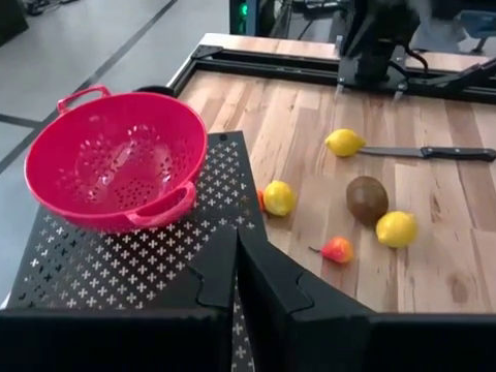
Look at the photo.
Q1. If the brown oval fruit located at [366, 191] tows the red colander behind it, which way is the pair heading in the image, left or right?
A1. right

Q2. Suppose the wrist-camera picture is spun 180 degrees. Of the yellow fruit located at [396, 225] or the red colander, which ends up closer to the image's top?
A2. the yellow fruit

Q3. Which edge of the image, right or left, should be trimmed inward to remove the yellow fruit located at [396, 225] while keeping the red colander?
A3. right

